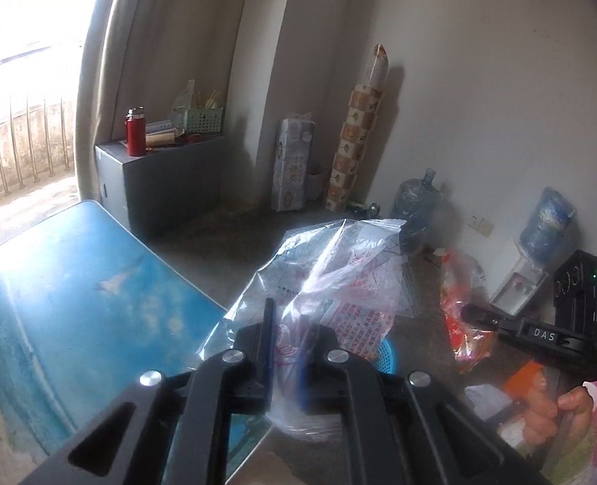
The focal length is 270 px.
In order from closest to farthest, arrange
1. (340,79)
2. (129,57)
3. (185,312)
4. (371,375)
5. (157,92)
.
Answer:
(371,375), (185,312), (129,57), (157,92), (340,79)

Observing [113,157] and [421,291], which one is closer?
[113,157]

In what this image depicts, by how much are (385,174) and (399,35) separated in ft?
2.974

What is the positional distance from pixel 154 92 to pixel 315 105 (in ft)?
3.114

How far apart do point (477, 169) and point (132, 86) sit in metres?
1.836

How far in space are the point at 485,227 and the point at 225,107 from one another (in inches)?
65.84

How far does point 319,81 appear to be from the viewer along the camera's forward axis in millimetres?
1390

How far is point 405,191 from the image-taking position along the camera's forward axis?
132.3 centimetres

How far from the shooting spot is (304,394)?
0.069 m

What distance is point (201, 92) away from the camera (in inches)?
42.08

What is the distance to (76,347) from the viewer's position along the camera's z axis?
0.216 m

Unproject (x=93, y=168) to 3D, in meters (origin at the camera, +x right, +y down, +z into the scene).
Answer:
(-0.969, -0.353, 0.943)

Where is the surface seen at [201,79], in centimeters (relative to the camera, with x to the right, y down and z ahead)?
(-49.2, -84.5, 111.2)

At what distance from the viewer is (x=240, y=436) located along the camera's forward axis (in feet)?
0.675

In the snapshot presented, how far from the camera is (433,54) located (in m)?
1.077

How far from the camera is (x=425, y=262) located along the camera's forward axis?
1.408 metres

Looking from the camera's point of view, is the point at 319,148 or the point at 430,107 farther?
the point at 319,148

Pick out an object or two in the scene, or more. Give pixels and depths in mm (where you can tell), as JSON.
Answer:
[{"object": "grey cabinet", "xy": [164, 183], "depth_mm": 992}, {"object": "large water jug", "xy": [418, 209]}, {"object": "orange-red wrapper", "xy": [461, 299]}, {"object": "blue waste basket", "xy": [388, 355]}, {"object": "concrete floor", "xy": [220, 243], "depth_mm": 1164}, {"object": "red flask", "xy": [135, 133], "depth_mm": 791}]
